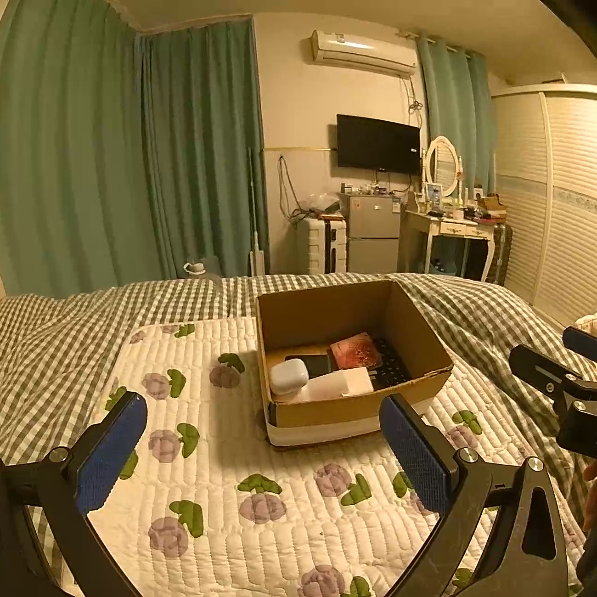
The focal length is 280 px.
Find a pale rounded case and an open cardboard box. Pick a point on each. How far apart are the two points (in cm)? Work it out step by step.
Pale rounded case: at (288, 375), depth ≈ 32.9 cm
Open cardboard box: at (425, 330), depth ≈ 32.4 cm
Difference in the image plane ≈ 18.9 cm
Depth difference = 32.9 - 32.4 = 0.5 cm
Total distance = sqrt(difference in the image plane^2 + depth difference^2) = sqrt(18.9^2 + 0.5^2) = 18.9 cm
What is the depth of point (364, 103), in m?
1.657
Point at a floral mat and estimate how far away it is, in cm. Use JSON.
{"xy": [228, 482], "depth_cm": 26.8}
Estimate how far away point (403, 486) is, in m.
0.249
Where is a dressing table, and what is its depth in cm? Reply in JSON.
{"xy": [453, 229], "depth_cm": 165.8}
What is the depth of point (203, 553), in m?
0.184
